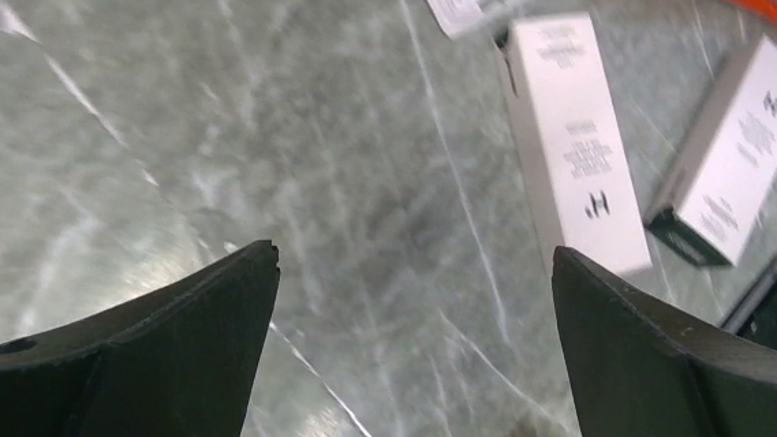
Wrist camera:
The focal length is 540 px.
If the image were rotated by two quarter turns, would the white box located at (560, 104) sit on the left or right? left
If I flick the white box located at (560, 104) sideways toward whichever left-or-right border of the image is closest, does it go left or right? right
